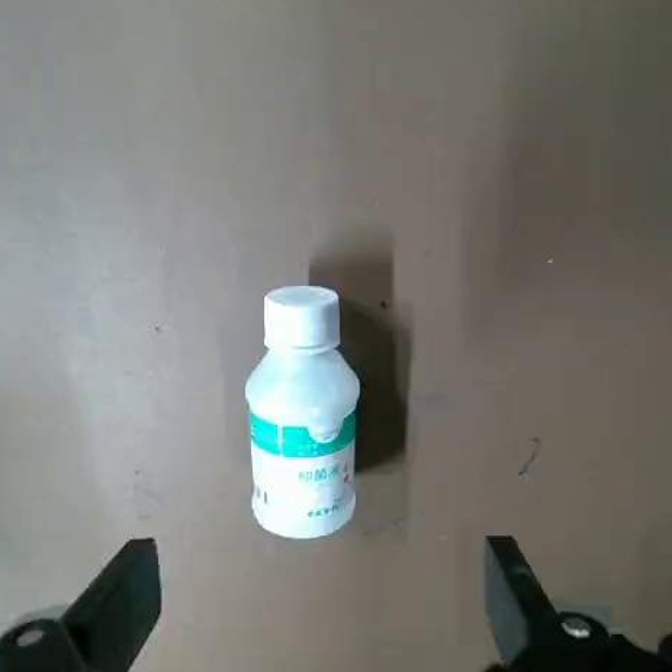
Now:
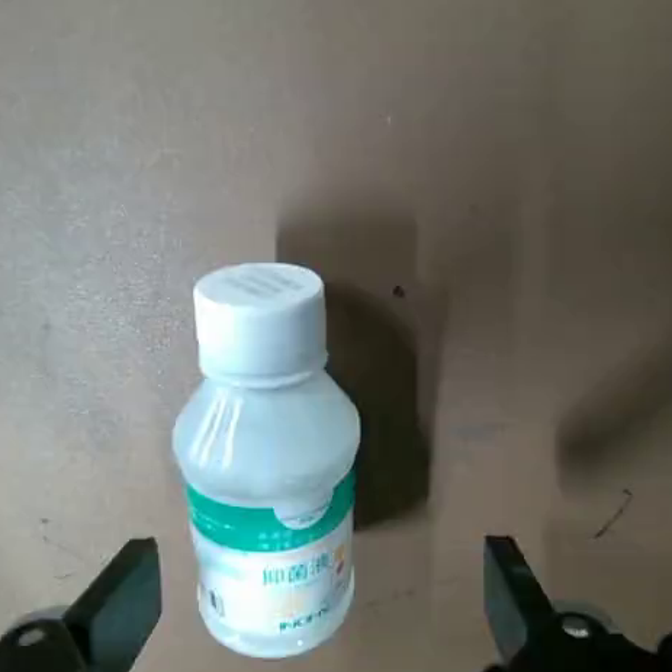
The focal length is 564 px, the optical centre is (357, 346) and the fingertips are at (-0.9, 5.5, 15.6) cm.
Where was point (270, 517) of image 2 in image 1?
[305, 434]
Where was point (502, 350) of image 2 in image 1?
[450, 343]
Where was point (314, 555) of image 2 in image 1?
[330, 463]
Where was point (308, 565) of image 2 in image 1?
[327, 470]
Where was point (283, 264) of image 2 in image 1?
[313, 286]
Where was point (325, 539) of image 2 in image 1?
[338, 453]
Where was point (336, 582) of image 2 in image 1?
[343, 489]
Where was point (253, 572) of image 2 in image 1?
[293, 472]
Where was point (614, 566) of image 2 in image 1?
[533, 497]
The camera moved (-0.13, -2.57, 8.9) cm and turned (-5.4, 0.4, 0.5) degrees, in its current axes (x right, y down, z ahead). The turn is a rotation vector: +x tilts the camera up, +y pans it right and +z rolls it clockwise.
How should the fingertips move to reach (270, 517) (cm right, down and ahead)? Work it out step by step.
In image 1: (305, 434)
Lens distortion: small
Corrected for the turn = (305, 434) rotated by (5.4, -0.4, -0.5) degrees = (302, 381)
Disparity in y = 381 - 517 = -136 px
Pixels from centre = 381 - 346 = 35 px
Depth = (focal length * move down - pixels from centre * move ahead) / disparity = (564 * (-2.57) - 35 * 8.9) / (-136) = (-1449.48 - 311.5) / (-136) = -1760.98 / (-136) = 12.9 cm
Right of the camera = (x - centre x) * depth / focal length = (270 - 357) * 12.9 / 564 = -2.0 cm
Down from the camera = (y - centre y) * depth / focal length = (517 - 346) * 12.9 / 564 = 3.9 cm
Offset = (right, down, depth) - fingertips = (-2.0, 3.9, 12.9) - (-0.9, 5.5, 15.6) = (-1.1, -1.6, -2.7) cm
Between the fingers? no
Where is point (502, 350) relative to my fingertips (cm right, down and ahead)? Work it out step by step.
In image 1: (450, 343)
Lens distortion: small
Corrected for the turn = (450, 343) rotated by (5.4, -0.4, -0.5) degrees = (446, 289)
Disparity in y = 289 - 350 = -61 px
Pixels from centre = 289 - 346 = -57 px
Depth = (focal length * move down - pixels from centre * move ahead) / disparity = (564 * (-2.57) - (-57) * 8.9) / (-61) = (-1449.48 - (-507.3)) / (-61) = -942.18 / (-61) = 15.4 cm
Right of the camera = (x - centre x) * depth / focal length = (502 - 357) * 15.4 / 564 = 4.0 cm
Down from the camera = (y - centre y) * depth / focal length = (350 - 346) * 15.4 / 564 = 0.1 cm
Offset = (right, down, depth) - fingertips = (4.0, 0.1, 15.4) - (-0.9, 5.5, 15.6) = (4.9, -5.4, -0.2) cm
Between the fingers? no
